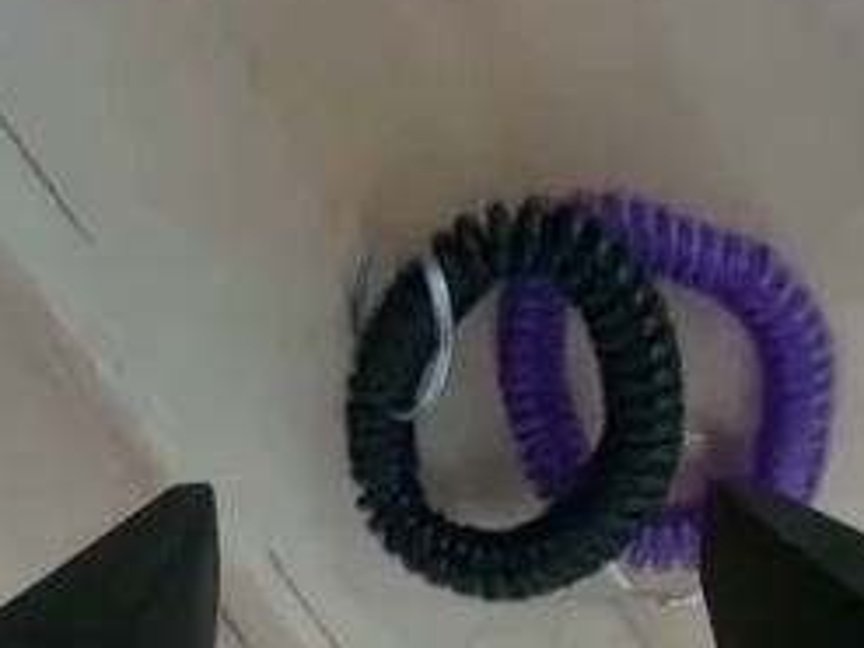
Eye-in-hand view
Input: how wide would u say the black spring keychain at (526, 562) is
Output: 4.5 centimeters
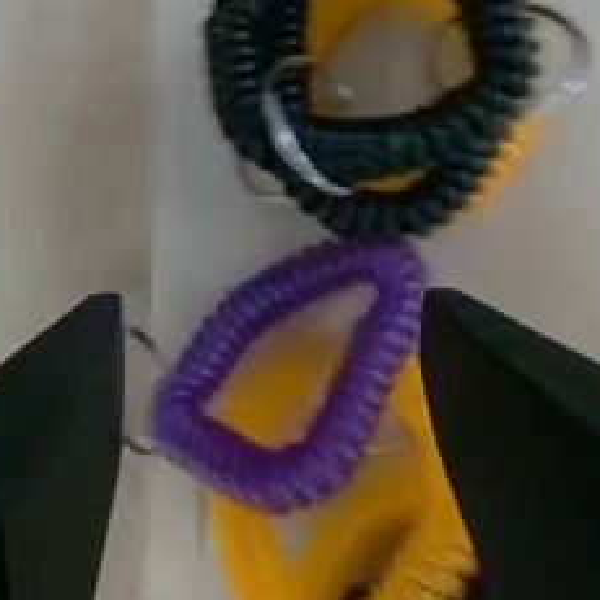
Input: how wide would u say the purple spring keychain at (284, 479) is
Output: 3.5 centimeters
